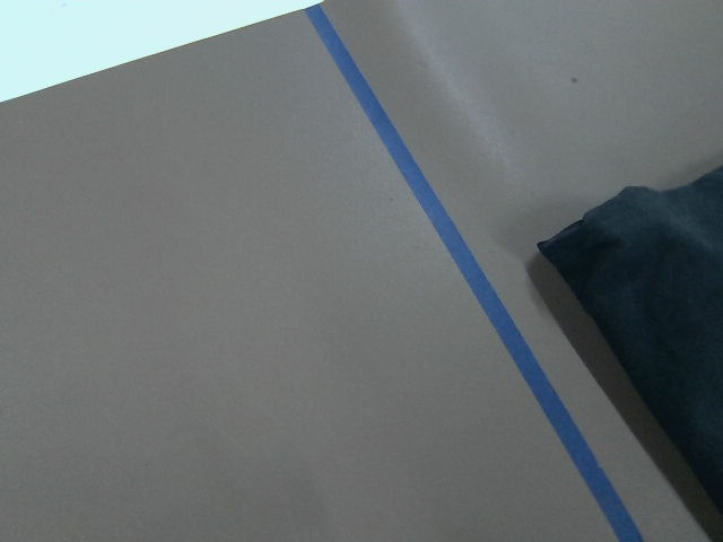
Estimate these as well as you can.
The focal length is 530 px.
* **the point at x=81, y=122 ↔ the point at x=440, y=200 distance (millimetres):** 200
* **the point at x=451, y=104 ↔ the point at x=202, y=521 distance (millimetres):** 248
* **the point at x=215, y=461 ↔ the point at x=428, y=199 distance (millimetres):** 164
* **camera-to-point at x=215, y=461 distance (millimetres):** 227
